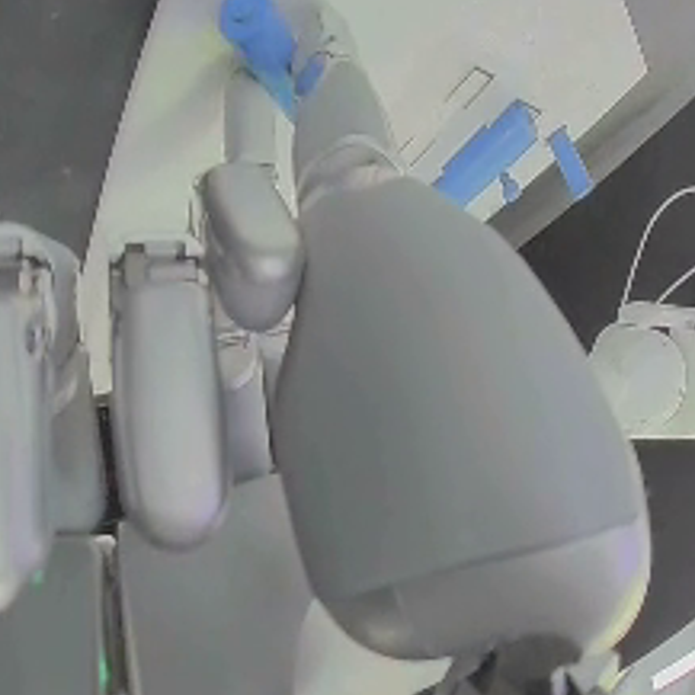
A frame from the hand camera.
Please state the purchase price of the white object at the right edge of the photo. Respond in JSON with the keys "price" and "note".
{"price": null, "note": "The price cannot be determined from the photo."}
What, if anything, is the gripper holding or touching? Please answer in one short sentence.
The gripper's fingertips appear to be holding or touching a blue object.
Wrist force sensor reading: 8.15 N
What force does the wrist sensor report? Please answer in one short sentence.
The wrist force sensor reports 8.15 N.
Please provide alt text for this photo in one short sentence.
A grey robotic hand reaches over a pale board with several blue pieces on it.
How far apart, point to point, are the small blue peg @ column 254, row 33 and the surface at column 152, row 152 in centimeters? Answer in JSON.
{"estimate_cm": 5.4}
how far away is the small blue peg @ column 254, row 33 from the camera in this shot
In centimeters, please. Answer in JSON.
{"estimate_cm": 9.0}
From the surface at column 568, row 286, how far is the surface at column 549, row 43 in centimeters? Answer in JSON.
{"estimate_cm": 63.5}
